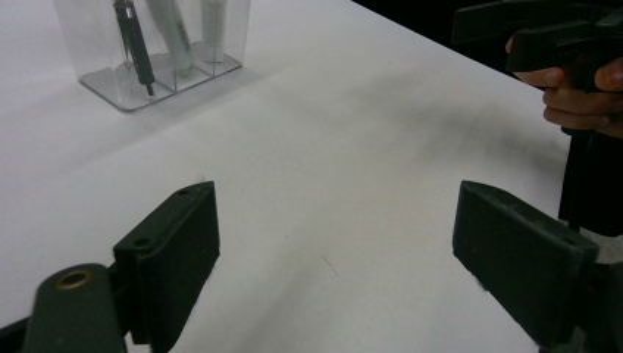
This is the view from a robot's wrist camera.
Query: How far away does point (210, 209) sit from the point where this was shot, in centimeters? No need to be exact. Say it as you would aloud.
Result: Nine centimetres
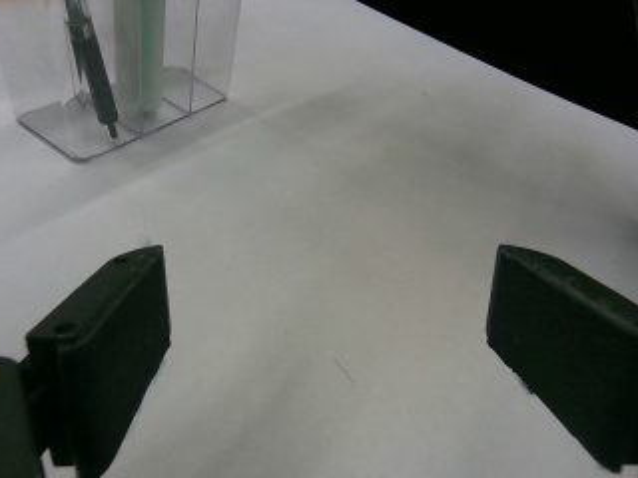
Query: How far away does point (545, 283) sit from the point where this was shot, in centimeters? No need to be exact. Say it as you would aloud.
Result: Eight centimetres
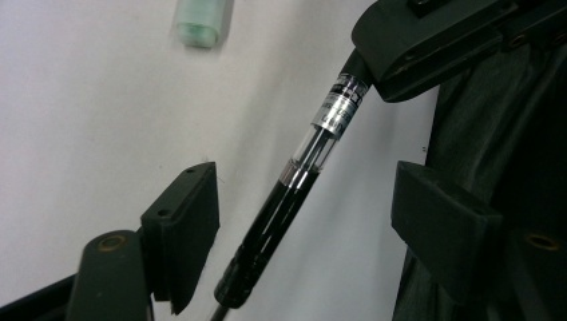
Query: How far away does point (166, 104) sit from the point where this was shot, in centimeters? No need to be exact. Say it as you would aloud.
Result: Seventeen centimetres
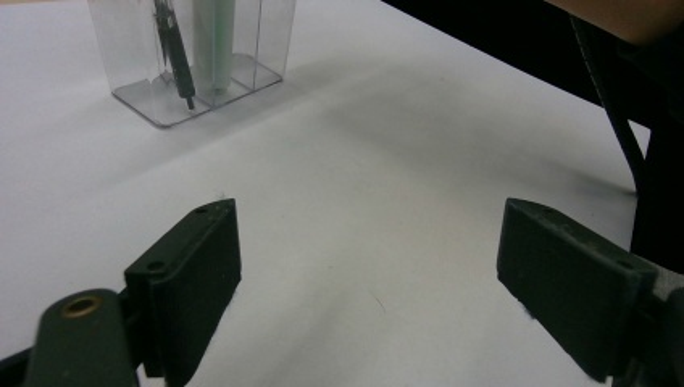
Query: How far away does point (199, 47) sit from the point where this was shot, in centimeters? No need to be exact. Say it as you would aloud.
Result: Twenty-two centimetres
